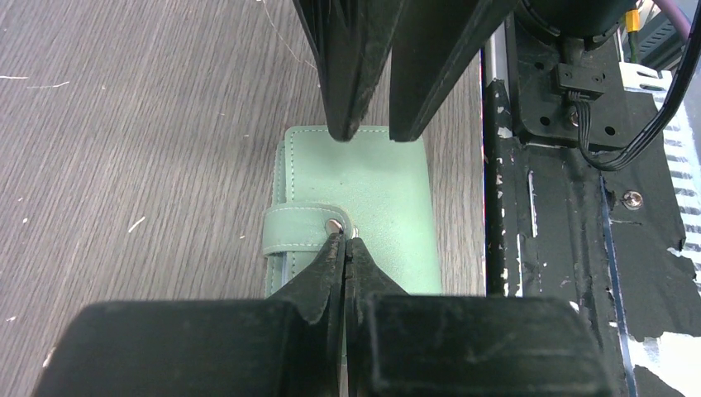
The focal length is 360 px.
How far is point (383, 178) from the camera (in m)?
0.17
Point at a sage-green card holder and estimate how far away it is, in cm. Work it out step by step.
Pixel: (354, 184)
Edge pixels: (265, 211), (431, 209)
Apparent span = √((431 − 265)² + (211 − 209)²) = 166 px
True span ≈ 7.9 cm
Distance = focal length × true span / apparent span = 360 × 7.9 / 166 = 17.1 cm
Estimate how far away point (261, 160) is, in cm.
19.1
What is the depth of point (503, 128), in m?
0.21
